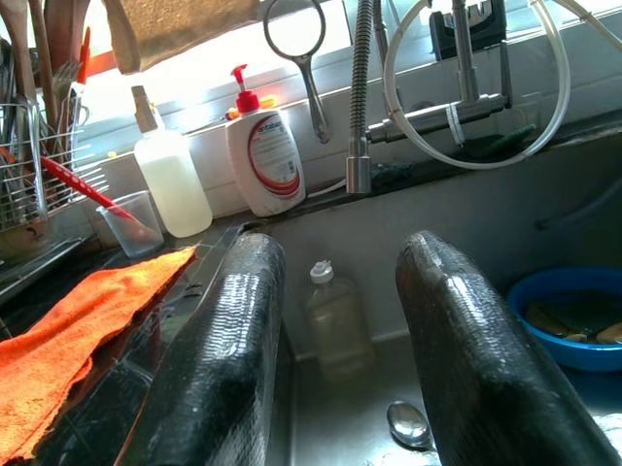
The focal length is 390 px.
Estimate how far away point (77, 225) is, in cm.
57.0
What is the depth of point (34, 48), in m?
0.446
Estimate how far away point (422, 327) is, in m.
0.081
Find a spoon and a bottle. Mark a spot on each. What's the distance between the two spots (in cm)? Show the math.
Spoon: pixel (408, 422), depth ≈ 43.1 cm
Bottle: pixel (335, 316), depth ≈ 49.7 cm
Difference in the image plane ≈ 13.3 cm
Depth difference = 49.7 - 43.1 = 6.6 cm
Distance = √(difference in the image plane² + depth difference²) = √(13.3² + 6.6²) = 14.8 cm
